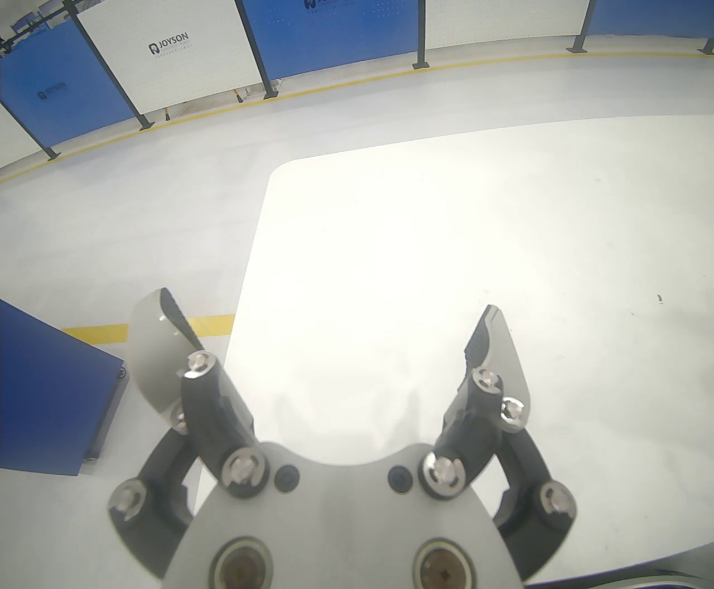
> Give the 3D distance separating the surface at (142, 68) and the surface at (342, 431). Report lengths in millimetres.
4035 mm.
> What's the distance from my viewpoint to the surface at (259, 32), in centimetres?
228.3 cm.
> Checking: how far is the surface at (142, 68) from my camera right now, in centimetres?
257.4 cm.
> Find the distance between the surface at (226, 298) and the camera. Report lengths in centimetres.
123.8 cm.
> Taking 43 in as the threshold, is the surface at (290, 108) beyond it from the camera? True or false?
True.
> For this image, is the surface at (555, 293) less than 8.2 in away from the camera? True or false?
False.
